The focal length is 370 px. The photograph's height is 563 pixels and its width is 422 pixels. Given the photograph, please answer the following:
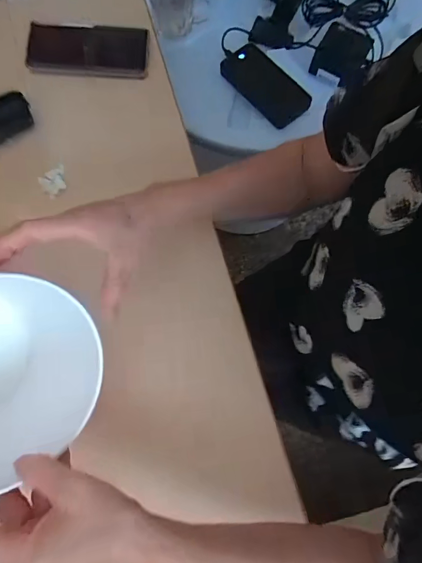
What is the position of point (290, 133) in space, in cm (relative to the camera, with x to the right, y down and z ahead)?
(13.2, -24.5, 61.0)

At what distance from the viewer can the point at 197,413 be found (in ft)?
1.514

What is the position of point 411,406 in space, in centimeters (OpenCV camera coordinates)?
(27.7, 17.2, 50.8)

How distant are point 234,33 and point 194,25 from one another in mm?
73

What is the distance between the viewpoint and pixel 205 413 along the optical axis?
1.520ft

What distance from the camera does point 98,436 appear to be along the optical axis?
16.67 inches

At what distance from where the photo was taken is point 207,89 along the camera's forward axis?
625 mm

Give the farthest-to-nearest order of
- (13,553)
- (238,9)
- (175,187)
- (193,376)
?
(238,9)
(193,376)
(175,187)
(13,553)

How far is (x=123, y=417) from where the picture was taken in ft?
1.431

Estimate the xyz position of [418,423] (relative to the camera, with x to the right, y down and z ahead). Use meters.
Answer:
(0.279, 0.190, 0.494)

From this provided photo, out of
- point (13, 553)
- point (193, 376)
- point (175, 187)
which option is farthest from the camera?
point (193, 376)

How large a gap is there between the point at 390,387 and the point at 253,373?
210mm

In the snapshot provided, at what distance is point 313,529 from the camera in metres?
0.336

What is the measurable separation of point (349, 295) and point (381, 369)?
0.945 ft

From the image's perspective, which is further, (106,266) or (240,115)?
(240,115)

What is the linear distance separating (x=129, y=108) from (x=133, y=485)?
0.511 m

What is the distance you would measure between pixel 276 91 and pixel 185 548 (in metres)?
0.650

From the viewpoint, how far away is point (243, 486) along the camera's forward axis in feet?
1.430

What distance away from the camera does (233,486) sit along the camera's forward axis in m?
0.434

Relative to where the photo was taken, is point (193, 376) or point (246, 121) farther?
point (246, 121)

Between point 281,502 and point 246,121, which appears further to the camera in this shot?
point 246,121

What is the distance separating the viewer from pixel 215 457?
0.448 metres

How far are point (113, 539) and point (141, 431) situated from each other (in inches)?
7.33
